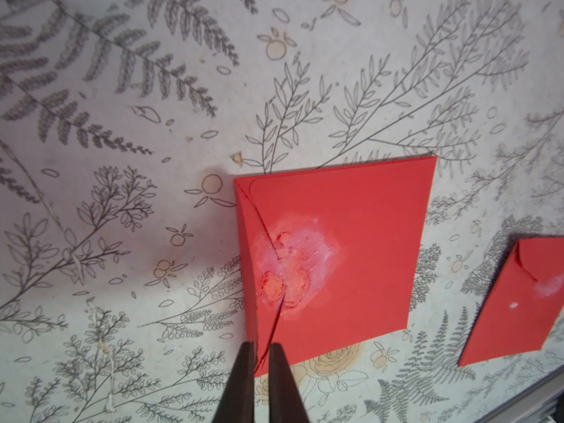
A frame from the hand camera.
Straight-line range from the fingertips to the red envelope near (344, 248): 2.5in.
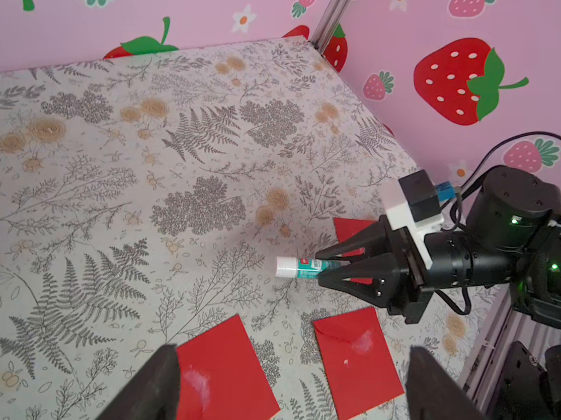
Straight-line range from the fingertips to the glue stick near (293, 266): 10.3in.
